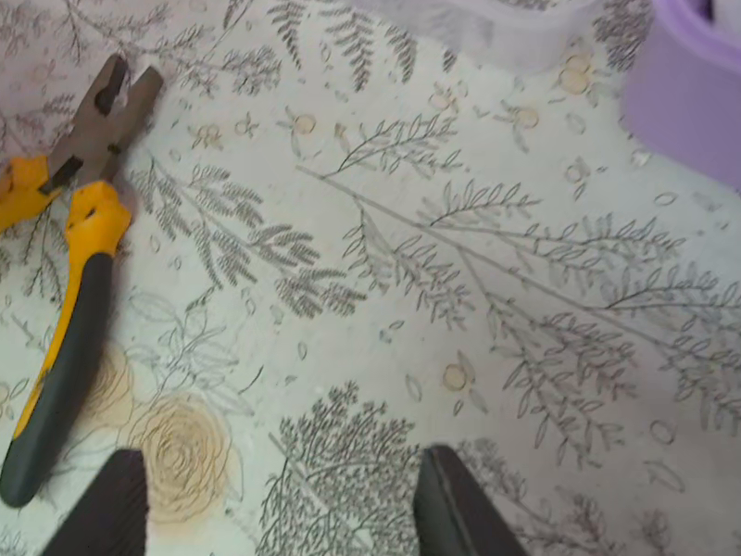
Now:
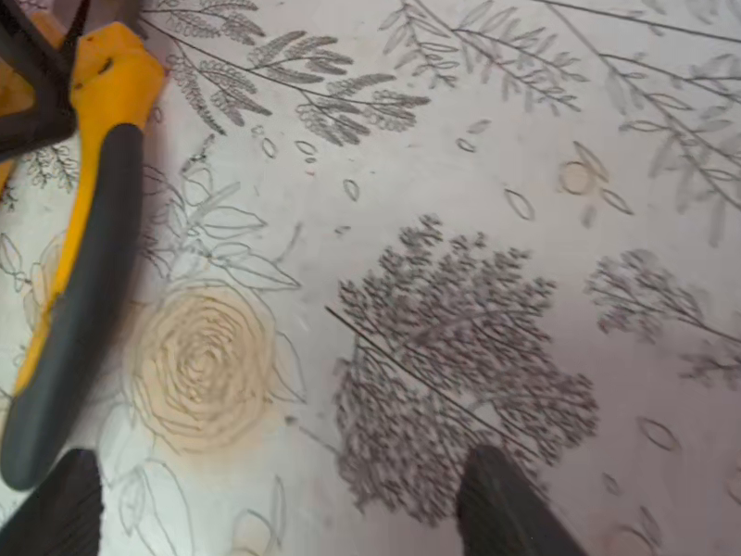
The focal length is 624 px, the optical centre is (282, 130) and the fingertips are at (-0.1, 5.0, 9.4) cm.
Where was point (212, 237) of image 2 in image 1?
[199, 363]
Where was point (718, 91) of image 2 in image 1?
[558, 337]
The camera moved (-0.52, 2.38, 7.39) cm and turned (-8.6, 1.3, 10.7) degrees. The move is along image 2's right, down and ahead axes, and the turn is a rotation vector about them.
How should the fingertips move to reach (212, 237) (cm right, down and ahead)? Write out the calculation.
Same point in image 1: (199, 363)
Lens distortion: small, but non-square pixels can throw off triangulation
Depth by eye ≈ 16.4 cm
Right of the camera ≈ -1.9 cm
Down from the camera ≈ 2.6 cm
From the fingertips = (right, down, depth) - fingertips = (-1.9, 2.6, 16.4) - (-0.1, 5.0, 9.4) = (-1.8, -2.4, 7.0) cm
Between the fingers? no
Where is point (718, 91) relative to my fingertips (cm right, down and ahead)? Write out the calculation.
Same point in image 1: (558, 337)
Lens distortion: small
Corrected for the turn = (558, 337) rotated by (8.6, -1.3, -10.7) degrees = (557, 186)
Shift in x = 557 - 718 = -161 px
Pixels from centre = 557 - 282 = 275 px
Depth = (focal length × move right - pixels from centre × move ahead) / shift = (624 × (-0.52) - 275 × 7.39) / (-161) = (-324.48 - 2032.25) / (-161) = -2356.73 / (-161) = 14.6 cm
Right of the camera = (x - centre x) × depth / focal length = (718 - 282) × 14.6 / 624 = 10.2 cm
Down from the camera = (y - centre y) × depth / focal length = (91 - 130) × 14.6 / 624 = -0.9 cm
From the fingertips = (right, down, depth) - fingertips = (10.2, -0.9, 14.6) - (-0.1, 5.0, 9.4) = (10.3, -5.9, 5.2) cm
Between the fingers? no
